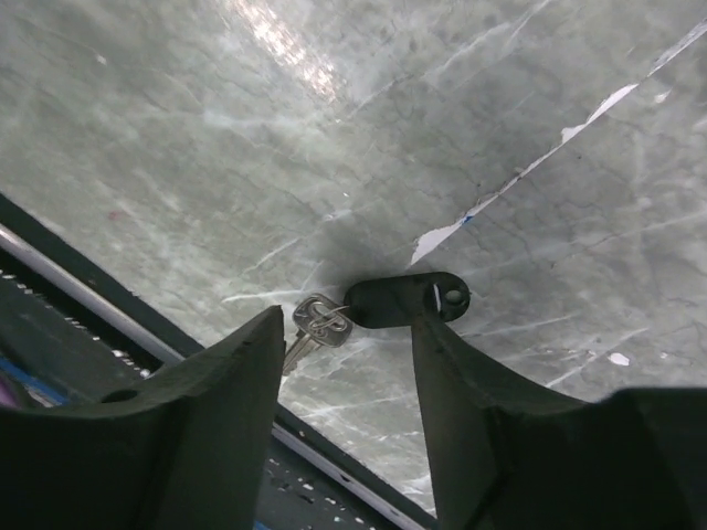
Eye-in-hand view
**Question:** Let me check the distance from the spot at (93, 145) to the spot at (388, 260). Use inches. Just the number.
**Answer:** 4.6

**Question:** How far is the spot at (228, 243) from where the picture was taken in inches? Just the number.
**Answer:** 6.7

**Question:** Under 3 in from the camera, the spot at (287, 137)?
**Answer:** no

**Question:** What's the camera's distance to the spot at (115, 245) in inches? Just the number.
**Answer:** 7.1

